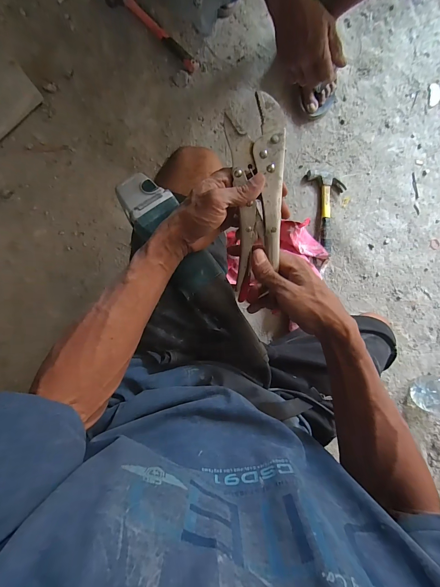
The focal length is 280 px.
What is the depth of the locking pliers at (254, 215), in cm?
32.6
